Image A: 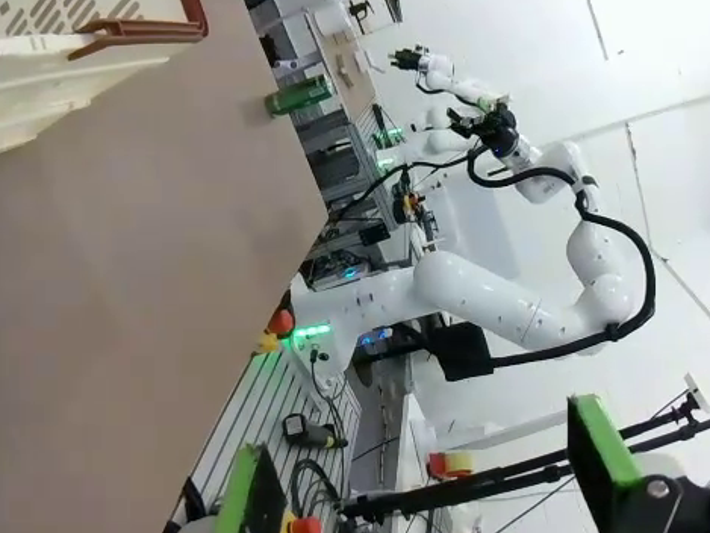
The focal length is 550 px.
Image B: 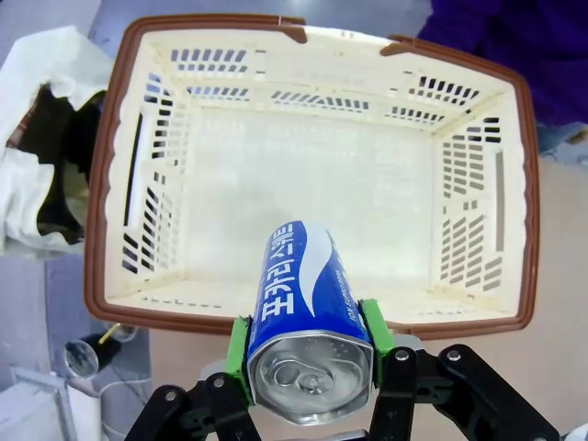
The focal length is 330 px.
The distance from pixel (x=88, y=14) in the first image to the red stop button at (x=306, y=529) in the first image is 28.1 inches.
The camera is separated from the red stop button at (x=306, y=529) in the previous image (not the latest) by 29.5 inches.
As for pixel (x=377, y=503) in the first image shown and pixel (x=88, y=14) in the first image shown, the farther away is pixel (x=377, y=503) in the first image shown.
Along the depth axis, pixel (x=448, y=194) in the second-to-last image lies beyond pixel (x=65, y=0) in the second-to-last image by 95.9 inches.
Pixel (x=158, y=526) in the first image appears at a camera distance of 17.2 inches.
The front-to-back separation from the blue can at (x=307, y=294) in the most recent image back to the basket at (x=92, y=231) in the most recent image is 3.6 inches.
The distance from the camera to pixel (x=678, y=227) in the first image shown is 180.8 inches.
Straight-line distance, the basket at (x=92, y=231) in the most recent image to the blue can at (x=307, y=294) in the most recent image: 7.4 inches.
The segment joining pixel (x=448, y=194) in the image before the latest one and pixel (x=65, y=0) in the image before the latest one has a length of 100.3 inches.
